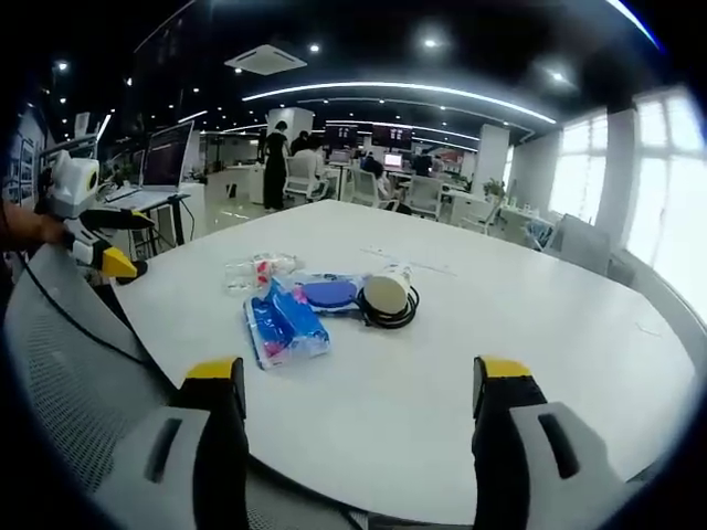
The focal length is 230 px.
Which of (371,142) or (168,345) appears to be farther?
(371,142)

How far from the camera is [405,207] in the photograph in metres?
2.80

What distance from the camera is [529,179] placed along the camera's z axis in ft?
12.84

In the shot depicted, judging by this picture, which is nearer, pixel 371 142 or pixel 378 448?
pixel 378 448

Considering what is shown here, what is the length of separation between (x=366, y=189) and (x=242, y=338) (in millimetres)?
2480

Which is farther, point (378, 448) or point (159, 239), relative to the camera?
point (159, 239)

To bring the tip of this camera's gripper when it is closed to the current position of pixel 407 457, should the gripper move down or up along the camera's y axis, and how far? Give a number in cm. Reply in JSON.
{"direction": "down", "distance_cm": 14.3}

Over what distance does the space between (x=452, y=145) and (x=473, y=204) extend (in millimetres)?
3270

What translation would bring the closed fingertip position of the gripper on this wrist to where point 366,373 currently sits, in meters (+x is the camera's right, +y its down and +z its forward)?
(0.000, 0.091, 0.149)

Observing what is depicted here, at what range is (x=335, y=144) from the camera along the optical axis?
11.440ft

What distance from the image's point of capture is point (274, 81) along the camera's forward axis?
3710 mm

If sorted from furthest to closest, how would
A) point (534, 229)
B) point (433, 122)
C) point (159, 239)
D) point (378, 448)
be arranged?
point (433, 122) → point (534, 229) → point (159, 239) → point (378, 448)

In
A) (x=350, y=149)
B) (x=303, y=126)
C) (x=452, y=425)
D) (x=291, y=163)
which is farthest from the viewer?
(x=303, y=126)

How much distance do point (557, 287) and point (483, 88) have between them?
4.34 meters

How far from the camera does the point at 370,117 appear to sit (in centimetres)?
532.7

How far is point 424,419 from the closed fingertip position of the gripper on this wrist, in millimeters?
167

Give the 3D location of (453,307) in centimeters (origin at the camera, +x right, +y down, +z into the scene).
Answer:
(19.5, 9.4, 43.7)

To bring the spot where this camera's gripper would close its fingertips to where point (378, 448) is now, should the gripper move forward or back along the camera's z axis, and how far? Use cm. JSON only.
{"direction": "forward", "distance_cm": 5.1}

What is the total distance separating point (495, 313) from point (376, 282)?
284 millimetres

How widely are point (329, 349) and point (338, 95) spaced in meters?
6.00

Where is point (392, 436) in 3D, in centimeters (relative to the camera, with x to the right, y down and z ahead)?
(3.8, 18.6, 19.3)

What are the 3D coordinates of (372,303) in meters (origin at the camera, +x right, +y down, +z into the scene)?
(0.025, 0.068, 0.370)

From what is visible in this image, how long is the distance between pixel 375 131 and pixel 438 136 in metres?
2.97

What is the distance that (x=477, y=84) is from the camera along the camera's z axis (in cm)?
285.9

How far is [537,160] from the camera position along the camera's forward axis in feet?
11.74

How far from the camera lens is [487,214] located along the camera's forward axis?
2.76m

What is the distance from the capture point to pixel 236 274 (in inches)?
17.47
